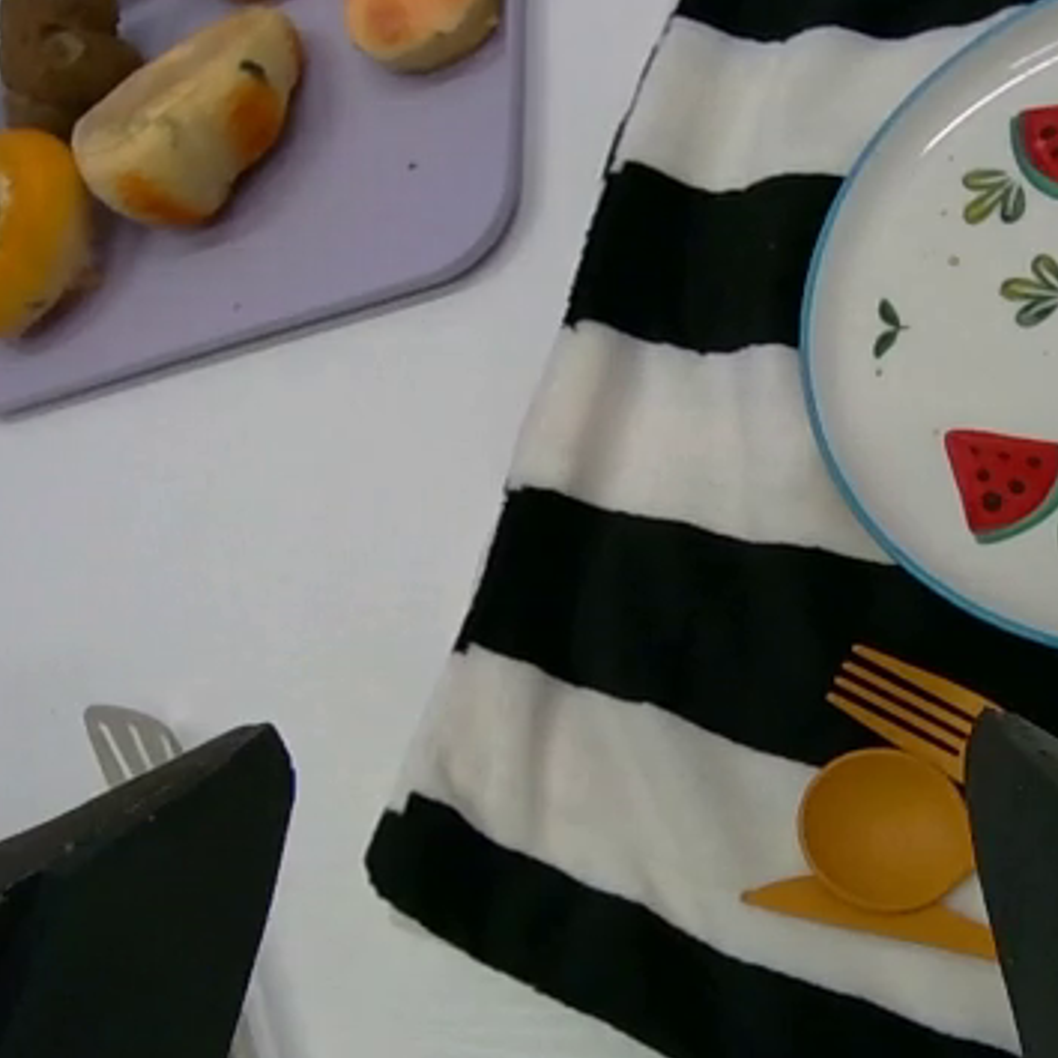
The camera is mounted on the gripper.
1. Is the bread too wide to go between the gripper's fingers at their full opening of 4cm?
yes
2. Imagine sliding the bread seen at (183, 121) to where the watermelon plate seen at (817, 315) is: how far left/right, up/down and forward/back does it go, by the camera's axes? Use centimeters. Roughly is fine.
right: 23cm, down: 10cm, back: 10cm
